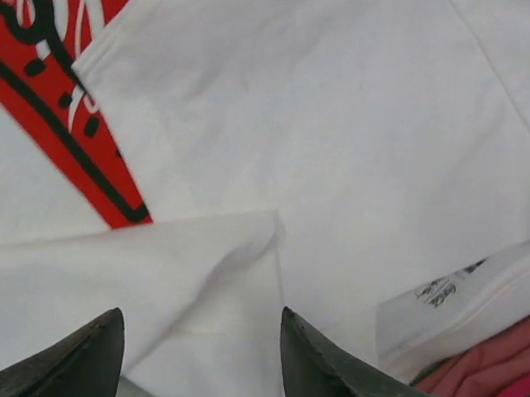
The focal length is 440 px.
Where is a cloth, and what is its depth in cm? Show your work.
Position in the image: (472, 377)
Endpoints: (489, 340), (512, 382)
Span in pixels = √((512 - 489)² + (382 - 340)²) = 48 px
Real span ≈ 2.7 cm
Depth = focal length × real span / span in pixels = 440 × 2.7 / 48 = 24.8 cm
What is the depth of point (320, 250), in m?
0.24
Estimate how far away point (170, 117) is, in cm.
22.3
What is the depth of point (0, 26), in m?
0.21
